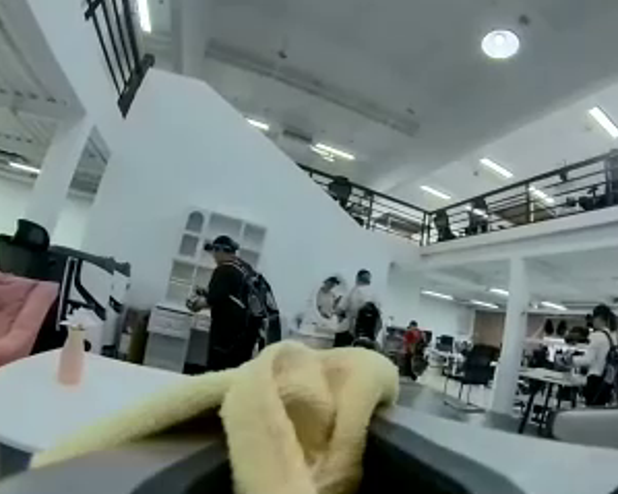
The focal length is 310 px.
Let me know the depth of the point at (205, 195). I need it in feet.
12.0

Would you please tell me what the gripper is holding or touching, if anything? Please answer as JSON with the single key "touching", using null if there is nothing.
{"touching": "yellow cloth"}

How far does the point at (296, 249) lie from the point of view of this shot? I need it in feet.
13.3

camera to the small bottle at (71, 352) distance pls
I need it in feet.
2.0

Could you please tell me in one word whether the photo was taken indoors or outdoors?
Indoors

From this vantage point, how far off is the point at (125, 242)? I need it in feet.
10.7

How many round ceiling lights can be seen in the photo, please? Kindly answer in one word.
One

